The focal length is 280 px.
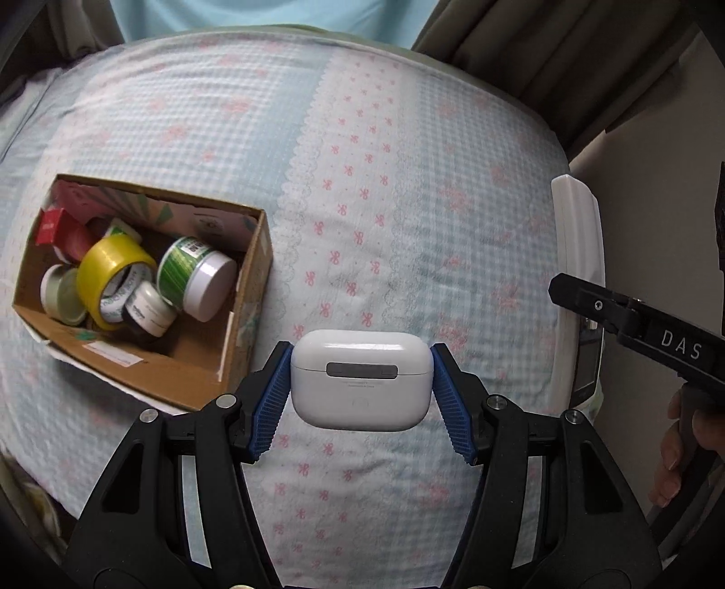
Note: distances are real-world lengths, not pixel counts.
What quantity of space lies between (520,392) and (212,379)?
0.378 metres

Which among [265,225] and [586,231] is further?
[265,225]

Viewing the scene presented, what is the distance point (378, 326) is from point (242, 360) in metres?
0.153

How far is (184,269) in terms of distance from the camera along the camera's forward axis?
0.684 ft

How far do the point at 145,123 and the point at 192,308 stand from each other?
0.360 meters

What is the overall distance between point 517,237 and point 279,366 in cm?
41.2

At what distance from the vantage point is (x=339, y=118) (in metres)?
0.375

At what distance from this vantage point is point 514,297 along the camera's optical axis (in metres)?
0.358

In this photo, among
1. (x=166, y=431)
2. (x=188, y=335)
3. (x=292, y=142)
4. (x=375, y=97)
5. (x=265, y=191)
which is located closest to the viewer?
(x=166, y=431)

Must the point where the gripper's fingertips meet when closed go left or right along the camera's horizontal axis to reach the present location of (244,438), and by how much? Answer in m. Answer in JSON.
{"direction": "left", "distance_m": 0.033}

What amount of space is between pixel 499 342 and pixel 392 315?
15.5cm

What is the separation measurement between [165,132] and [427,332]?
477 millimetres

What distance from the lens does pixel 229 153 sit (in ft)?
1.049

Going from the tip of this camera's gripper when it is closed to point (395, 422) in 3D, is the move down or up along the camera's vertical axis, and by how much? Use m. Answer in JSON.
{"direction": "down", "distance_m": 0.024}

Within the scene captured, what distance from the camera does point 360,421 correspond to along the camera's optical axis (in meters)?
0.102

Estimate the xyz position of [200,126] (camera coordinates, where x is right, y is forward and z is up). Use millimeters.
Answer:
(-244, 321, 225)

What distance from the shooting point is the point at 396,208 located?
0.351 metres

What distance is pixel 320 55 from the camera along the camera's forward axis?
16.18 inches

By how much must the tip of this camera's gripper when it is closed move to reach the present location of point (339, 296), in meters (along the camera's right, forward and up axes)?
(-0.027, 0.179, 0.013)

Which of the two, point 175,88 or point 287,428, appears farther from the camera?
point 175,88

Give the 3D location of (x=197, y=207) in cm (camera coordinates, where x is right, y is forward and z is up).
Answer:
(-14.5, 20.9, 6.1)

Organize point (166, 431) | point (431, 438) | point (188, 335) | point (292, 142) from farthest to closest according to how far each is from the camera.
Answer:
point (292, 142)
point (431, 438)
point (188, 335)
point (166, 431)

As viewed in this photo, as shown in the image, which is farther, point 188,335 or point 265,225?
point 188,335

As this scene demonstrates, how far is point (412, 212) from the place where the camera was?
0.355m

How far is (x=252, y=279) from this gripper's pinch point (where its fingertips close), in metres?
0.122

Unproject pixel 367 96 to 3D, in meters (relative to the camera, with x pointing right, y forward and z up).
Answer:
(0.007, 0.402, 0.306)

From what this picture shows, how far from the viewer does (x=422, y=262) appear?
0.340 m
